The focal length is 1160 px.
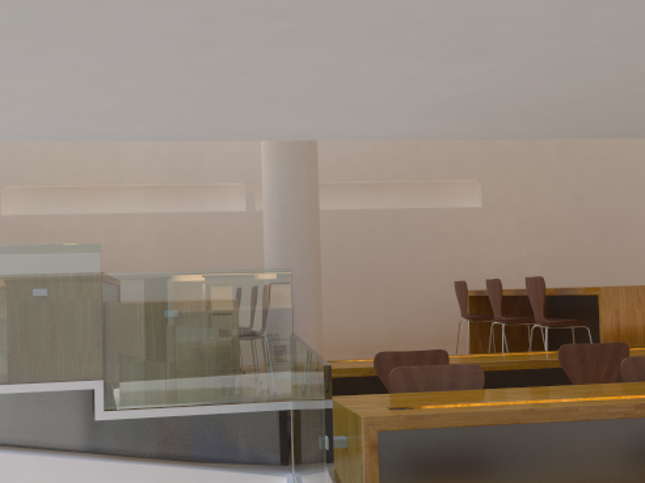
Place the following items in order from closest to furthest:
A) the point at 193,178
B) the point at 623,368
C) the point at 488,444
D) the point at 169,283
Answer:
1. the point at 488,444
2. the point at 623,368
3. the point at 169,283
4. the point at 193,178

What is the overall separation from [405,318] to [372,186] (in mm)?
1283

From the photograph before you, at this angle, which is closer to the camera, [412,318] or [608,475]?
[608,475]

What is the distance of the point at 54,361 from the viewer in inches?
257

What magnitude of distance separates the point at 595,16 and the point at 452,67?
245 mm

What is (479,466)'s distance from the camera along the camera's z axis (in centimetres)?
374

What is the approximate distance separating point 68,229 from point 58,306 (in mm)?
3832

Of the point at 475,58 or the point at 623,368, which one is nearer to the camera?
the point at 475,58

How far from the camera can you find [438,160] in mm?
10771

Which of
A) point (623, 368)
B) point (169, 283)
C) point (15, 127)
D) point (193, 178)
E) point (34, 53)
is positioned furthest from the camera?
point (193, 178)

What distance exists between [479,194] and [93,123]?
948 cm

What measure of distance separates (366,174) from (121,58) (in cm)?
954

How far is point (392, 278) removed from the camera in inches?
419

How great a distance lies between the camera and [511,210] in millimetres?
10843

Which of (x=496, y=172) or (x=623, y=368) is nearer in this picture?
(x=623, y=368)

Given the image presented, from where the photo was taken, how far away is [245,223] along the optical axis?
10.5 m

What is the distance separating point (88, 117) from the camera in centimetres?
152

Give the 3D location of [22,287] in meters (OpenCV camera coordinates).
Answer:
(-1.65, 0.25, 6.52)

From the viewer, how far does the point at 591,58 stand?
3.96 ft

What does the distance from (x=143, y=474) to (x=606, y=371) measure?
2.62 m

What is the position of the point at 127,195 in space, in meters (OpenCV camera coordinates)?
(-1.75, -0.42, 10.57)

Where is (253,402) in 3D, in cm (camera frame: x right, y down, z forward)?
(-40, 94, 680)

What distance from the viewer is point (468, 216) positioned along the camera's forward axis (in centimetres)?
1079
